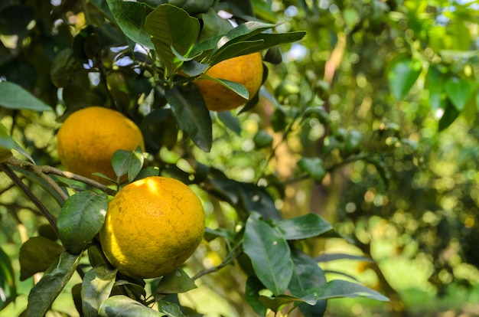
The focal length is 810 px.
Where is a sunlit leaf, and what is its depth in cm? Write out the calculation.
Position in the image: (268, 254)
Opposite edges: (251, 214), (284, 290)
Size in the image = √((284 - 251)² + (290 - 214)²) = 83 px
Actual size ≈ 6.5 cm
Depth = focal length × actual size / size in the image = 810 × 6.5 / 83 = 63.4 cm
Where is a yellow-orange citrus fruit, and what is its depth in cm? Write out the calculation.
Position in the image: (152, 227)
Opposite edges: (110, 262), (193, 192)
Size in the image = √((193 - 110)² + (262 - 192)²) = 109 px
Actual size ≈ 7.1 cm
Depth = focal length × actual size / size in the image = 810 × 7.1 / 109 = 52.8 cm
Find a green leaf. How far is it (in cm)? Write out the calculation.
Position in the image: (341, 292)
Opposite edges: (305, 291), (389, 299)
Size in the image = √((389 - 305)² + (299 - 291)²) = 84 px
Actual size ≈ 6.0 cm
Depth = focal length × actual size / size in the image = 810 × 6.0 / 84 = 57.9 cm
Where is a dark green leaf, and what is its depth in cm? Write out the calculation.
Position in the image: (255, 44)
Opposite edges: (210, 60), (305, 32)
Size in the image = √((305 - 210)² + (60 - 32)²) = 99 px
Actual size ≈ 6.4 cm
Depth = focal length × actual size / size in the image = 810 × 6.4 / 99 = 52.4 cm
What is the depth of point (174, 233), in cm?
52.7
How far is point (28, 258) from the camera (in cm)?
61.2
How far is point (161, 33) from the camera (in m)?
0.51
